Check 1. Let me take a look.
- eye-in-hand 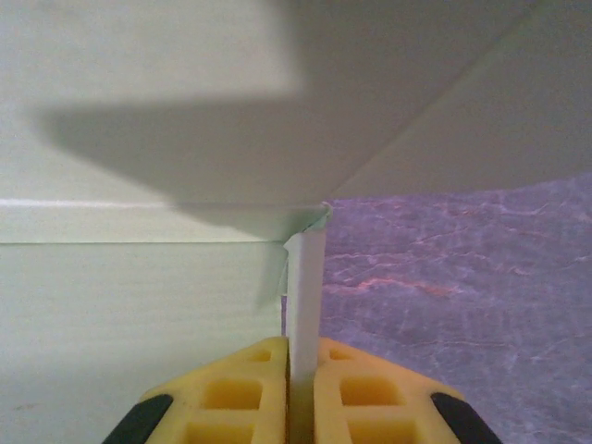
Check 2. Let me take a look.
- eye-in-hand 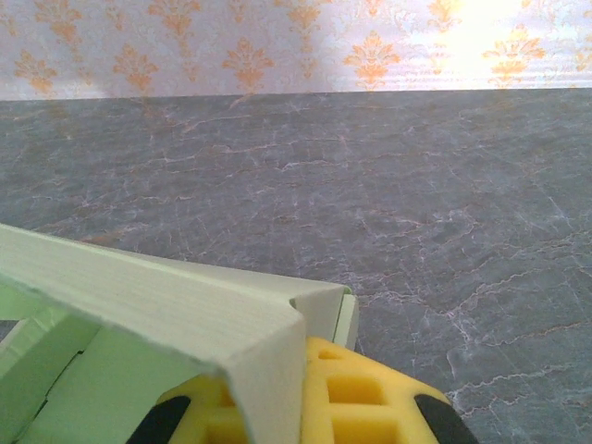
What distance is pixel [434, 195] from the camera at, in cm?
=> 27.2 centimeters
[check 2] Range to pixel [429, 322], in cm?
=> 19.5 centimeters
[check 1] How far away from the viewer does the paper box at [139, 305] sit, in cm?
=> 12.1 centimeters
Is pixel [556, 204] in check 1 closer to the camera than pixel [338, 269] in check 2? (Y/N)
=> N
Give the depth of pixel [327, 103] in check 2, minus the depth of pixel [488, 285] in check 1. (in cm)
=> 11.6 centimeters
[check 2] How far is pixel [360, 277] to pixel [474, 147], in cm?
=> 17.8 centimeters
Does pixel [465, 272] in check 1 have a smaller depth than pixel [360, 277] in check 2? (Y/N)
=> N
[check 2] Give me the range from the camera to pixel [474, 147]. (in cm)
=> 31.6 centimeters
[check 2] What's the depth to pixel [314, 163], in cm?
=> 31.8 centimeters
